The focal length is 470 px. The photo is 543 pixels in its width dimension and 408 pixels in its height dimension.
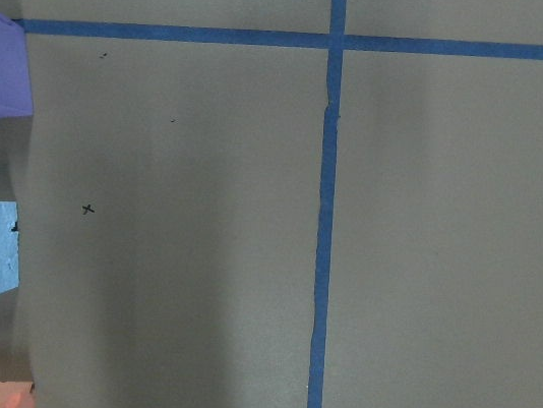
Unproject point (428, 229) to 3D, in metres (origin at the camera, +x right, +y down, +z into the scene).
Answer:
(0.110, 0.018, 0.327)

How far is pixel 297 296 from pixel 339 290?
29 mm

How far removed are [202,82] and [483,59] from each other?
194mm

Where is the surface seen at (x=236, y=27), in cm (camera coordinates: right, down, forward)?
(-2.4, -12.1, 32.0)

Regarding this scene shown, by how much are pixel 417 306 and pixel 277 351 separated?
103mm

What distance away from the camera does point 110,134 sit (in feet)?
1.07

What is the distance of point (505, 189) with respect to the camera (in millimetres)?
325

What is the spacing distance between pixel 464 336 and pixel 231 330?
164 millimetres

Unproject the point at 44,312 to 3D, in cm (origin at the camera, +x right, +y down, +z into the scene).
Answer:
(-15.9, 7.6, 33.2)

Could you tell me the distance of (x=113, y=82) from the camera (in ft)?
1.06

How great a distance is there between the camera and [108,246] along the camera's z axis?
32.9 cm

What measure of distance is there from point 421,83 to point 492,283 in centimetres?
14.8

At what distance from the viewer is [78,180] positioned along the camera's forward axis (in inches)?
12.87

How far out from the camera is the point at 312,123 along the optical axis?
0.32 meters

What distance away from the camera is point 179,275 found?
0.33 metres

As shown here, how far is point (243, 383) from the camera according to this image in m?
0.33

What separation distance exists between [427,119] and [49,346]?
308 mm

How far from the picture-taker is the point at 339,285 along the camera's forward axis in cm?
33.0
